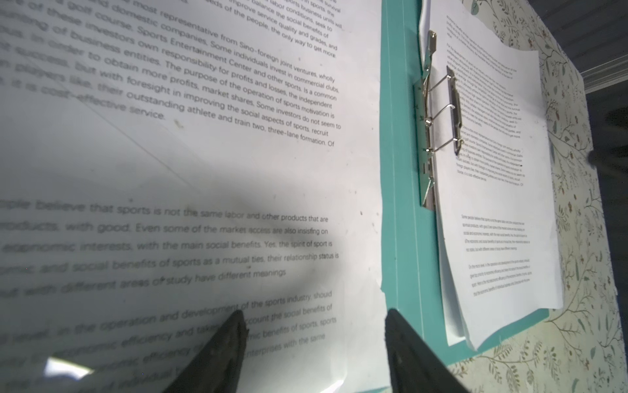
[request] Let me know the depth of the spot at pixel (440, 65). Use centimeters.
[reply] 20.0 centimetres
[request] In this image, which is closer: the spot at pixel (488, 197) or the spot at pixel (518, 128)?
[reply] The spot at pixel (488, 197)
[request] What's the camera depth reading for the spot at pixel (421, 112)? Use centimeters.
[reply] 17.5 centimetres
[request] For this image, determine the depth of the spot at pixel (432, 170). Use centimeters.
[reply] 17.4 centimetres
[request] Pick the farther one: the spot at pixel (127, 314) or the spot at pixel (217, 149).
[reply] The spot at pixel (217, 149)
